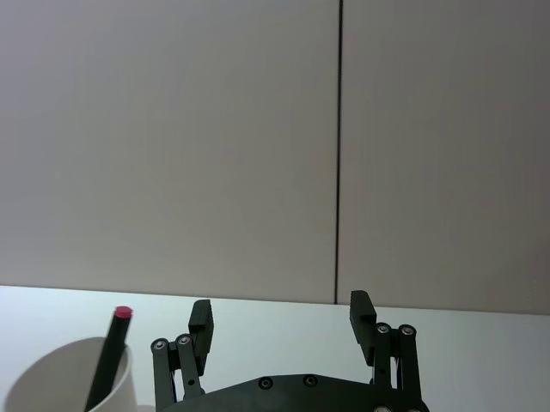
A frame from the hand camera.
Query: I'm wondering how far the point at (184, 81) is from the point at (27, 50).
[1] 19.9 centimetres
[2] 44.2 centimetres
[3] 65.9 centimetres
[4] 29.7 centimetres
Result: [1] 19.9 centimetres
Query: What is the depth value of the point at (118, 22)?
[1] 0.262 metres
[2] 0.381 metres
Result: [2] 0.381 metres
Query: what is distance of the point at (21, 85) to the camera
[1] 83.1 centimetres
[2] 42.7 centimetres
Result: [2] 42.7 centimetres
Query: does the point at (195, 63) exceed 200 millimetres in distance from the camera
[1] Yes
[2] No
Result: [1] Yes
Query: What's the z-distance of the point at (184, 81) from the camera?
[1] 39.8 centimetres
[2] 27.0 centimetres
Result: [1] 39.8 centimetres
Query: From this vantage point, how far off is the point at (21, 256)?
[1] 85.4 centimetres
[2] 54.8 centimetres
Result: [2] 54.8 centimetres
